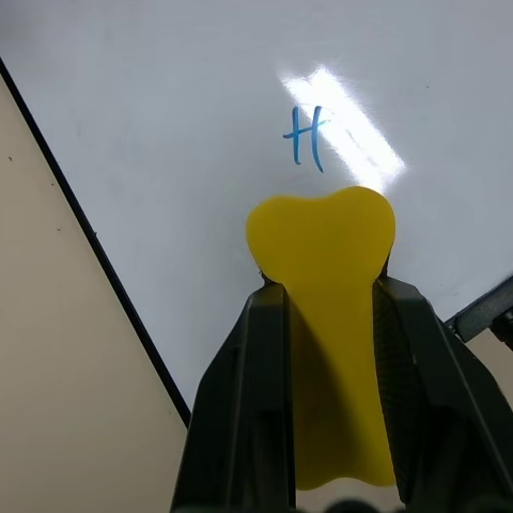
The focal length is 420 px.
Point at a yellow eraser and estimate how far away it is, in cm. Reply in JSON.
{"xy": [325, 257], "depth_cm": 9.6}
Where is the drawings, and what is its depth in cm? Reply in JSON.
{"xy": [305, 138], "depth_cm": 15.5}
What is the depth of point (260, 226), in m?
0.098
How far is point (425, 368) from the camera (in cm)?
6.6
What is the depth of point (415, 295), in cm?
8.3
